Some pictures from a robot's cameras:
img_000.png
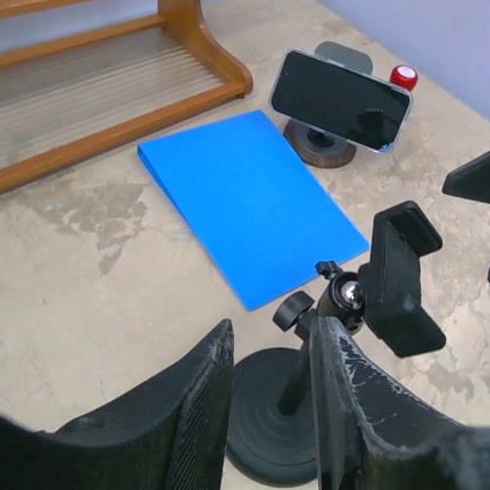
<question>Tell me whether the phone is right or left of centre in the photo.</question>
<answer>right</answer>
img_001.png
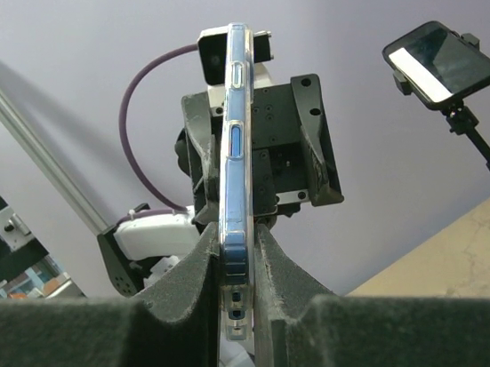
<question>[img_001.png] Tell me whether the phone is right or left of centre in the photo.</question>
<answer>right</answer>
